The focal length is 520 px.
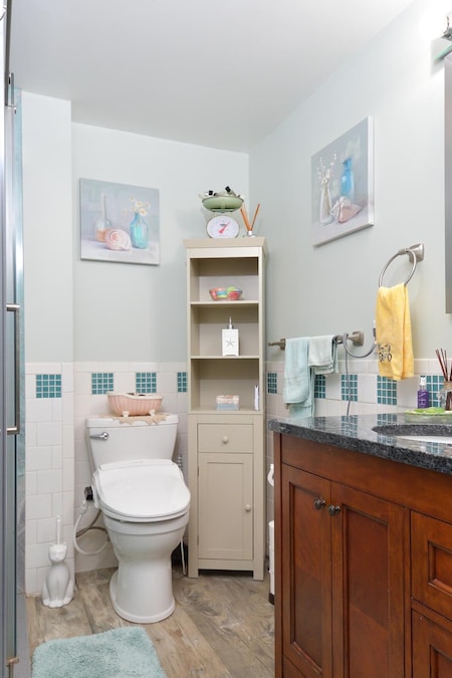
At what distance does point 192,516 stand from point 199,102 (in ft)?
6.87

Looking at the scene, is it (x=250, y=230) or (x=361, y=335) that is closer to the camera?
(x=361, y=335)

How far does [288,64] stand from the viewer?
2.36m

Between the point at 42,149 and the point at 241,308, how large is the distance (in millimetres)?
1293

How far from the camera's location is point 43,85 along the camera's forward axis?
101 inches

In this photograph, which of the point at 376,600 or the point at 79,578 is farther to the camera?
the point at 79,578

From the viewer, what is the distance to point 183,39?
2190mm

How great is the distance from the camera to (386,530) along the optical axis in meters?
1.08

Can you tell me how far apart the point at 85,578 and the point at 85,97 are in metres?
2.41

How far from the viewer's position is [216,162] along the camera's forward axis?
3.23 meters

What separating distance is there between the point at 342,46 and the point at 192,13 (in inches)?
24.8

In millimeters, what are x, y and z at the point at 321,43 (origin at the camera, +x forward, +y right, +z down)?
(2215, 394, -1201)

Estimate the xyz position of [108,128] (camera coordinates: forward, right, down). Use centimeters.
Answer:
(297, -64, -115)

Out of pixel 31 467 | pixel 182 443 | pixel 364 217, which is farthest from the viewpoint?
pixel 182 443

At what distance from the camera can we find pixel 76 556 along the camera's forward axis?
274 centimetres

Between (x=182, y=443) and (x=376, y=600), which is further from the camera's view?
(x=182, y=443)

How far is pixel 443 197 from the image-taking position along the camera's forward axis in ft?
5.73

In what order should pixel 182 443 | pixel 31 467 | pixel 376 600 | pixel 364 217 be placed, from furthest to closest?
pixel 182 443
pixel 31 467
pixel 364 217
pixel 376 600

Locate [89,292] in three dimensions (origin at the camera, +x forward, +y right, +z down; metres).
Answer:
(2.87, -0.73, -0.24)

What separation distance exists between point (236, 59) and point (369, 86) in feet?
1.92

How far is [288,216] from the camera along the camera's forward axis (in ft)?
9.14

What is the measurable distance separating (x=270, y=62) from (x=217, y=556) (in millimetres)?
2367

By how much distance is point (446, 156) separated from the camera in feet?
5.60
